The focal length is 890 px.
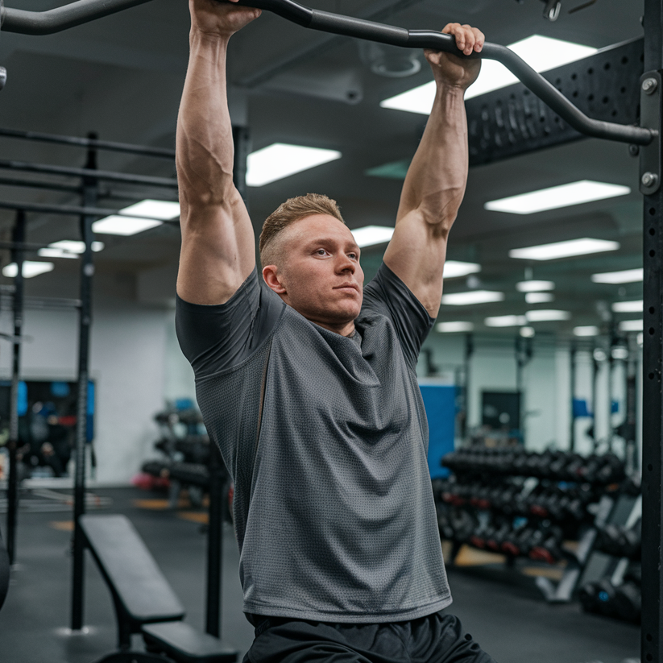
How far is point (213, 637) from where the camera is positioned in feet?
10.3

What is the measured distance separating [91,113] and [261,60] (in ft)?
6.11

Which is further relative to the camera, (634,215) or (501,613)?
(634,215)

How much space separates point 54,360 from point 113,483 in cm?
188

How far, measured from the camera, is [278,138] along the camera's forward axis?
569 cm

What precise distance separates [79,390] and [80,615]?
47.5 inches

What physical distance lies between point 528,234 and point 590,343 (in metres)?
2.69

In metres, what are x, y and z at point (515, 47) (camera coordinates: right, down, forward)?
(0.86, -1.32, 4.10)

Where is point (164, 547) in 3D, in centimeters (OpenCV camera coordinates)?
(-140, 182, 752)

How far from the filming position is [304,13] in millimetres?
1374

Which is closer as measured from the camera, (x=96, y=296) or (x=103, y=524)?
(x=103, y=524)

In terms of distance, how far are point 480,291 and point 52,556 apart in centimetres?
505

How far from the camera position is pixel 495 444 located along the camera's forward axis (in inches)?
450

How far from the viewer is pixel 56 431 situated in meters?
11.2

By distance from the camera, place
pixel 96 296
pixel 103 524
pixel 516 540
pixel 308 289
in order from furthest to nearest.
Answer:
pixel 96 296 > pixel 516 540 > pixel 103 524 > pixel 308 289

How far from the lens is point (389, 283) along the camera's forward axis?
1.70 metres

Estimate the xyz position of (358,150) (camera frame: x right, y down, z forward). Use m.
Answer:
(0.18, -1.23, 5.98)

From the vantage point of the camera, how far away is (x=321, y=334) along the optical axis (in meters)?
1.46

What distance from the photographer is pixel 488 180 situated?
6791 millimetres

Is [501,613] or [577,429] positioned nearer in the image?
[501,613]

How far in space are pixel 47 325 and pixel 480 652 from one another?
11.4m

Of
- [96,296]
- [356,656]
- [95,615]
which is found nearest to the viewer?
[356,656]

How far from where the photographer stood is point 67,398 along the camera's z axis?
1226cm
